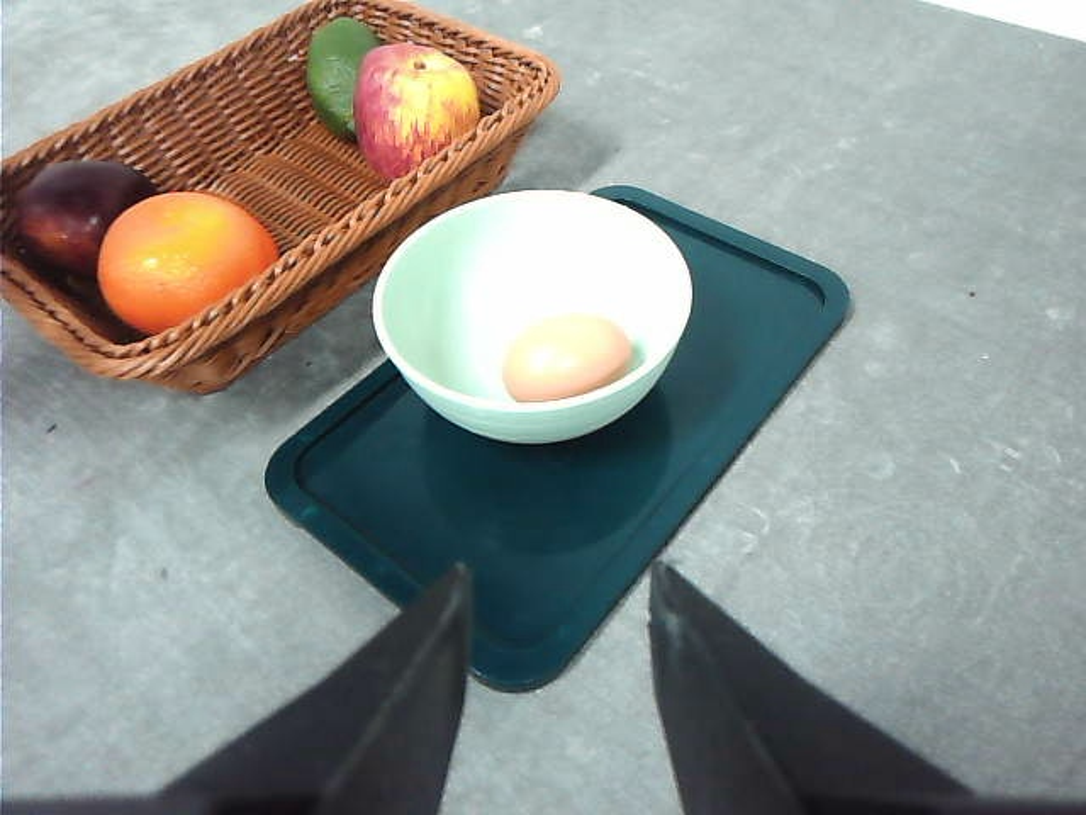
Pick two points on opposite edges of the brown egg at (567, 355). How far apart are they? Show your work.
True size ≈ 5.7 cm
Endpoints: (502, 367), (631, 345)
Size in the image = sqrt((631 - 502)^2 + (367 - 345)^2) = 131 px
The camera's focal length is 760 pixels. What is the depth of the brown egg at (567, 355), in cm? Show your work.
Depth = focal length * true size / size in the image = 760 * 5.7 / 131 = 33.1 cm
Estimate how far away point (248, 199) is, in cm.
45.8
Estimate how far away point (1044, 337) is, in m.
0.38
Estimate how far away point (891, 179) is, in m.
0.46
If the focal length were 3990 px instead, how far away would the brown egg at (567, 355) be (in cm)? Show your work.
Depth = focal length * true size / size in the image = 3990 * 5.7 / 131 = 173.6 cm
